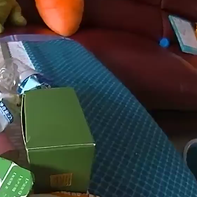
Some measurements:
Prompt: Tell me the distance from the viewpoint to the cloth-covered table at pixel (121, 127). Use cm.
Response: Roughly 38.3 cm.

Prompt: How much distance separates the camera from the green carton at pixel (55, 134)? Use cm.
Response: 19.1 cm, roughly.

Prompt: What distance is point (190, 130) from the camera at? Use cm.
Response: Maybe 111.4 cm.

